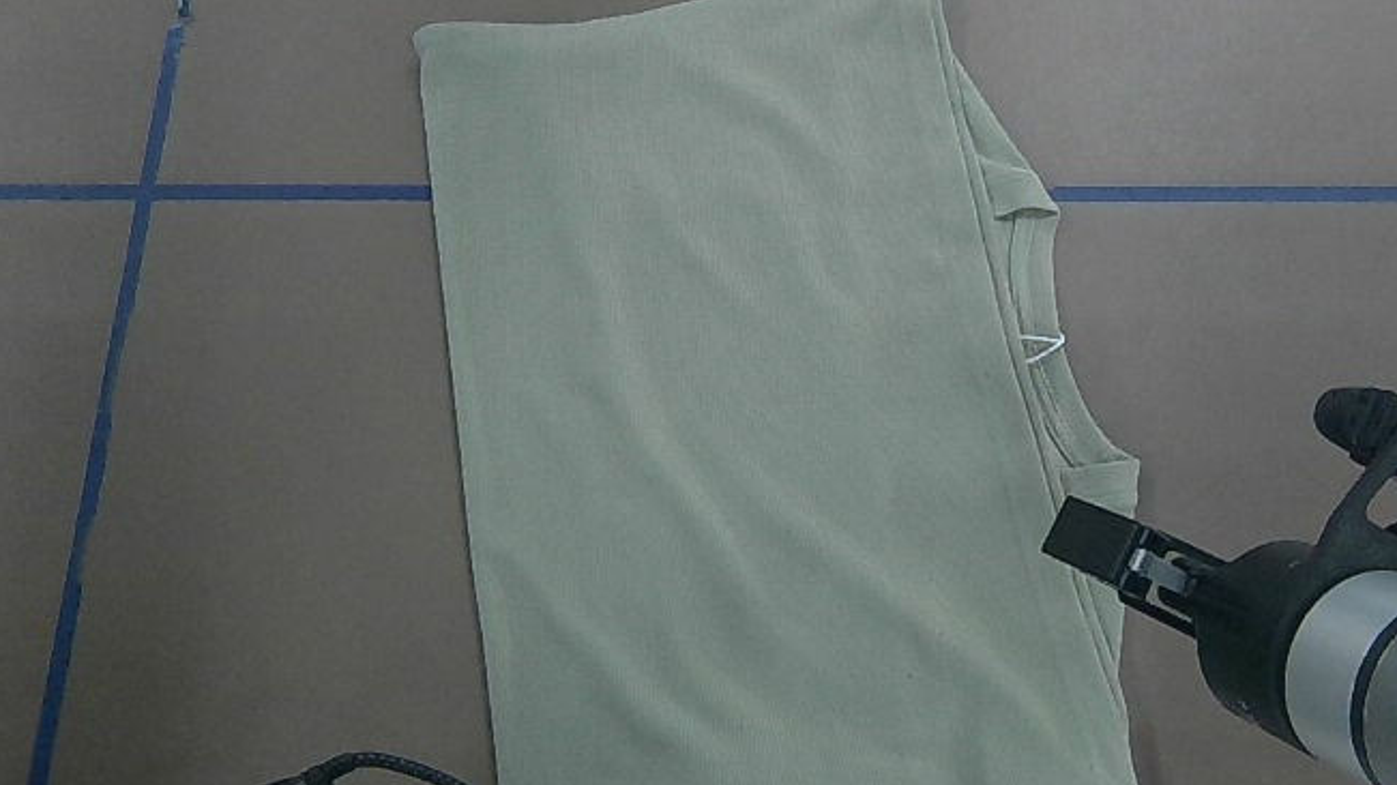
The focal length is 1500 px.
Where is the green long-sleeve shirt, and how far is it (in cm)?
(773, 440), 83.2 cm
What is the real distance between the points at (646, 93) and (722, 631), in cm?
33.0
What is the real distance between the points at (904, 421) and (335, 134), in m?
0.390
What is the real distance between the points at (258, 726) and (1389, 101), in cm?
74.7
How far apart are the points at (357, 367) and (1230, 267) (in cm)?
51.1
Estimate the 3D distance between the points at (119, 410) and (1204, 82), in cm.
66.9
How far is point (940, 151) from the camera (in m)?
0.901
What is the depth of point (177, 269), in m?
0.875
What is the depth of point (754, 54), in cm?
91.8
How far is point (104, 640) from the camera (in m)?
0.798
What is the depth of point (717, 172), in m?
0.890
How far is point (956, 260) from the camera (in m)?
0.876
